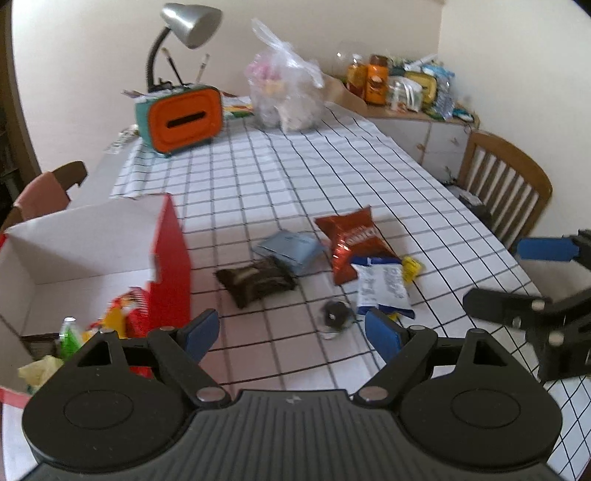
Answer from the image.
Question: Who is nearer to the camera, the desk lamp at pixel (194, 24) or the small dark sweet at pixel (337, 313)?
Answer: The small dark sweet

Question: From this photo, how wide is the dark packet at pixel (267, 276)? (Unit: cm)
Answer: 3.9 cm

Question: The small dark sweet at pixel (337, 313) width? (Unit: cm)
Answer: 2.9 cm

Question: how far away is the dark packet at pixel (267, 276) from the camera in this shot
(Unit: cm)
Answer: 29.6 cm

